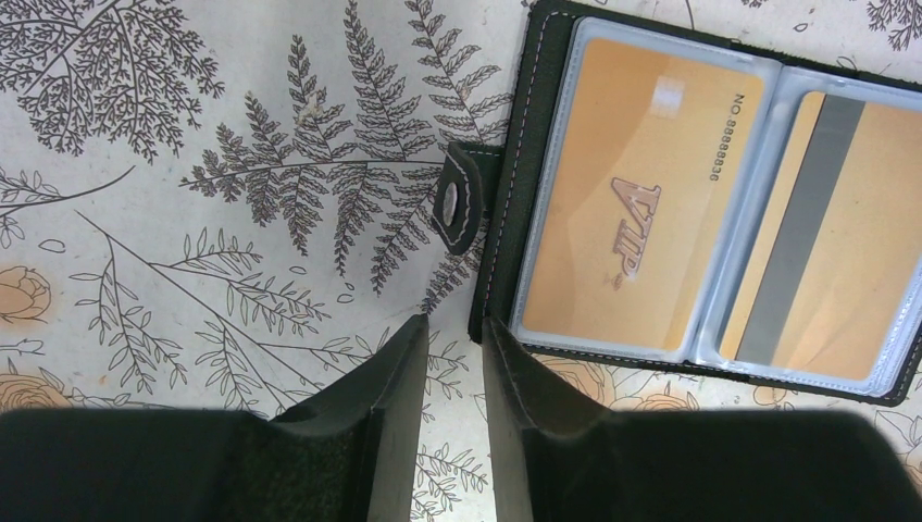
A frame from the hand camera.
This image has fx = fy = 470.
Drag the card holder near (x=702, y=247) horizontally toward the nearest side edge of the frame. Which of its sides is at the front, left or right?
Answer:
right
To drag the card holder near (x=702, y=247) away from the centre of the photo, which way should it be pulled, right or left?
Answer:
right
A stop to keep the gold credit card near (x=663, y=109) from being shoved away by the gripper should go on which side of the gold credit card near (x=663, y=109), left or right, in the camera's view?
Answer:
right
